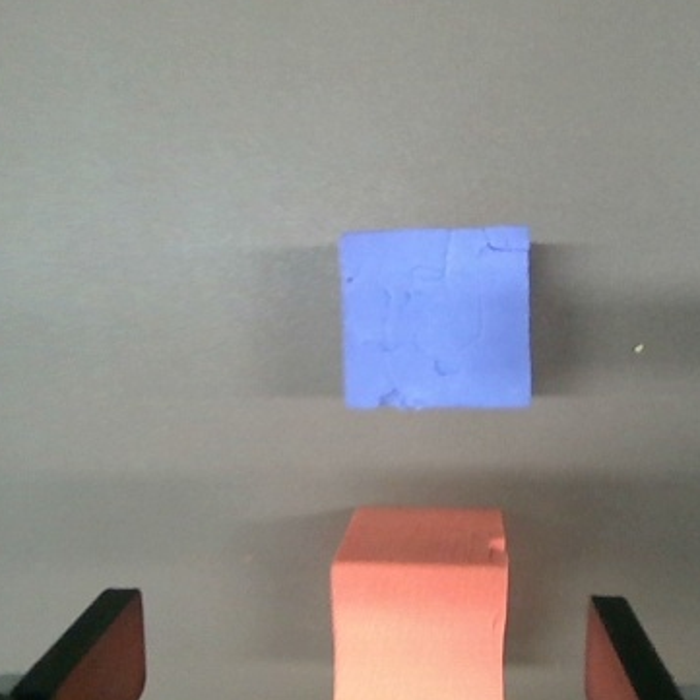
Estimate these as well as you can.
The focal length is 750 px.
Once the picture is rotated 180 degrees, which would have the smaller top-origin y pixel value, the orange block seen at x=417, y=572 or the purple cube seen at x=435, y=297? The orange block.
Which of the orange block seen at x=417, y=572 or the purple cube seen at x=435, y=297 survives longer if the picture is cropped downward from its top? The orange block.
